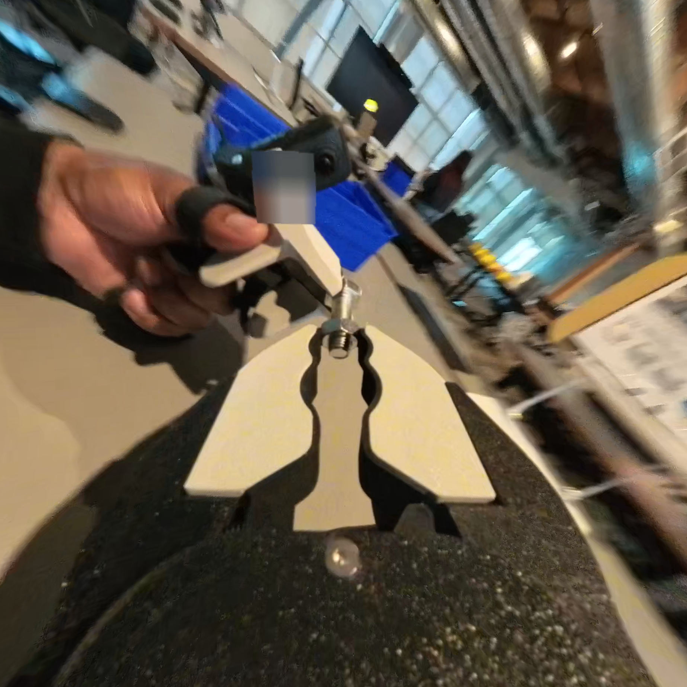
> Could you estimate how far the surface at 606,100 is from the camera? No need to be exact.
That's 390 cm.
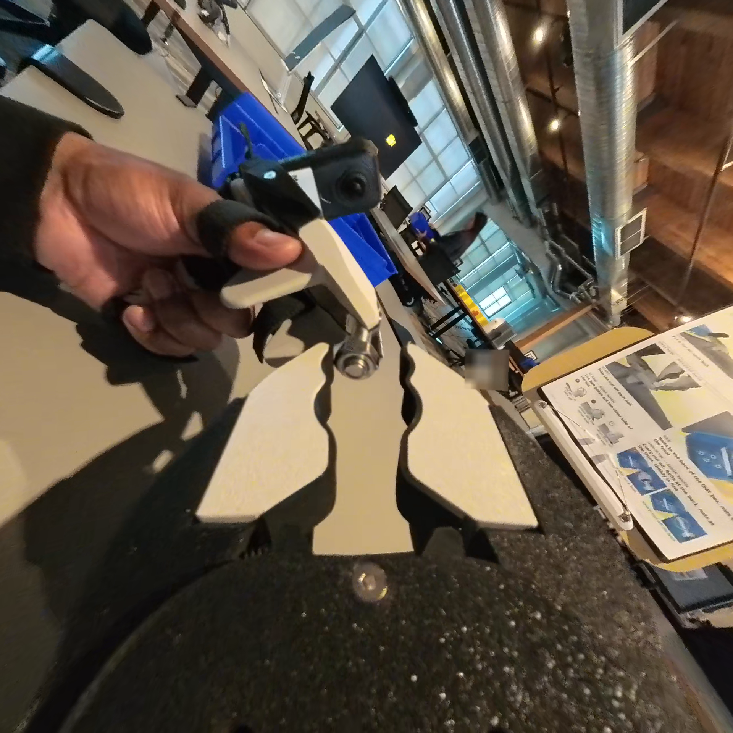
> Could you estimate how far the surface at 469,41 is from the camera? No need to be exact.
That's 416 cm.
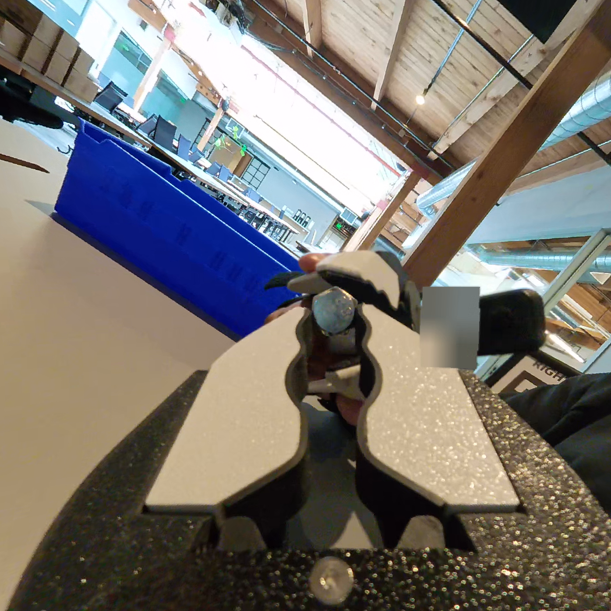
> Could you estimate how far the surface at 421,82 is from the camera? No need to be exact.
That's 490 cm.
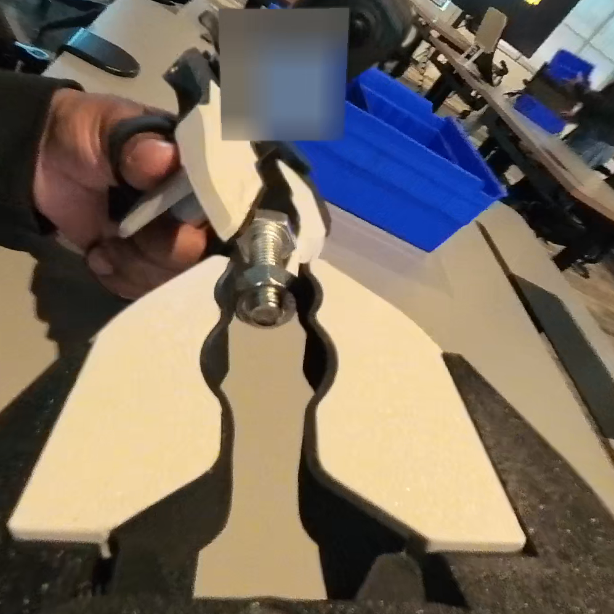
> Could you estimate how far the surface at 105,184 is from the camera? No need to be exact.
That's 22 cm.
